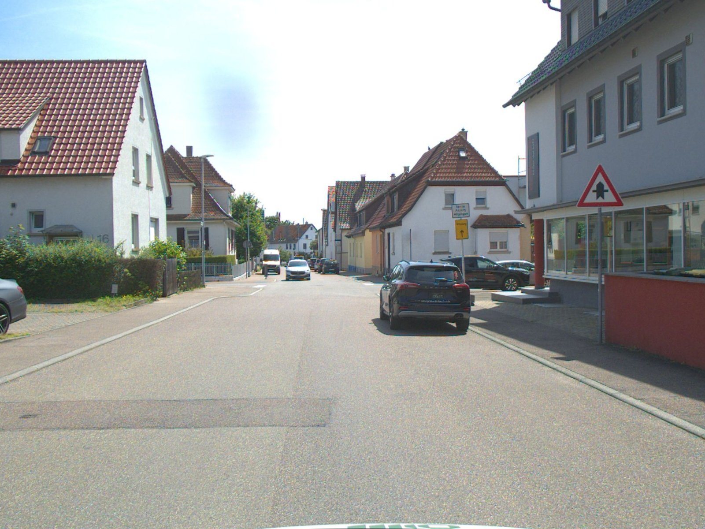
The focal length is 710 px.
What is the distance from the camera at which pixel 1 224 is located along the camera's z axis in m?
26.6

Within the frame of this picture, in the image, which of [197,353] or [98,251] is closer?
[197,353]

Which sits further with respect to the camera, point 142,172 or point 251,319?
point 142,172

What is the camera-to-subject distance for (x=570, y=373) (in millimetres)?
9864

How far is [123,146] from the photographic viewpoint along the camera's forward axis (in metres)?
27.8

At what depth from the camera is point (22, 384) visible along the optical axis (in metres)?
9.29

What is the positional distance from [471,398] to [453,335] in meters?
7.00

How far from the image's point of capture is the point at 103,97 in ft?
96.7

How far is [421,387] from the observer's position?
29.0 ft

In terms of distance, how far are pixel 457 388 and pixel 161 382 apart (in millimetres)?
3732

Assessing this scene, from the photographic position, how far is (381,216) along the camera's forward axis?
57576 millimetres

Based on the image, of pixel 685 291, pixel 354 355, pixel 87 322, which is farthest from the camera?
pixel 87 322

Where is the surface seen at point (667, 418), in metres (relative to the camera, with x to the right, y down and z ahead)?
(3.15, 1.46, 7.05)

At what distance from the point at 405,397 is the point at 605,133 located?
13283mm

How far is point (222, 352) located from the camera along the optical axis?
39.7ft

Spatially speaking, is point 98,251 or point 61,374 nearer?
point 61,374

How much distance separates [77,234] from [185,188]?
28194 mm

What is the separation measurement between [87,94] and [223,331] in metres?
17.8

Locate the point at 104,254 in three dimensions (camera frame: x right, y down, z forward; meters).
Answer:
(-8.54, -0.33, 24.62)

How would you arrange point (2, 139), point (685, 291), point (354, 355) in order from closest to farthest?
point (685, 291), point (354, 355), point (2, 139)

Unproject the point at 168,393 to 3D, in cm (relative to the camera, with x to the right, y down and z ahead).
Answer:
(-216, 144, 842)

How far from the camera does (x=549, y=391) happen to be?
8.54 m

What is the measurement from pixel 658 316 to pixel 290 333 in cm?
742
